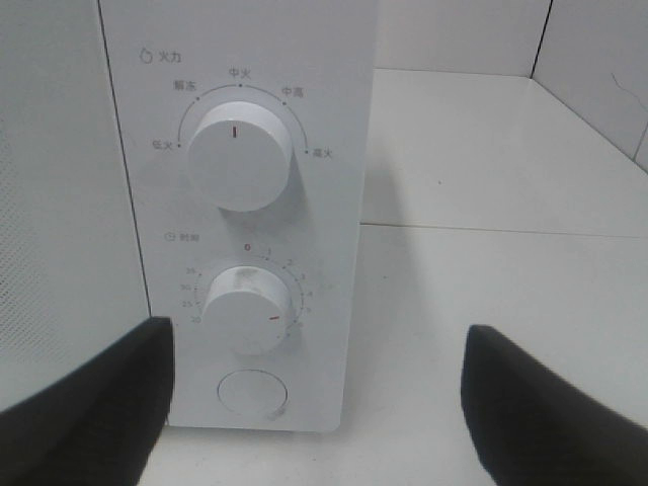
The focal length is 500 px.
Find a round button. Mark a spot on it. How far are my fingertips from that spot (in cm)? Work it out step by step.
Where the fingertips would meet: at (325, 356), depth ≈ 12.0 cm
Round button: at (251, 393), depth ≈ 26.0 cm
Ahead = object depth − fingertip depth = 26.0 − 12.0 = 14.0 cm
Right of the fingertips ≈ -3.7 cm
Down from the fingertips ≈ 5.5 cm
Distance = √(ahead² + right² + down²) = √(14.0² + (-3.7)² + 5.5²) = 15.5 cm
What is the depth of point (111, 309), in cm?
23.5
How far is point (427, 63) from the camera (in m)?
0.98
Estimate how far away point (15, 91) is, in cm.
18.5
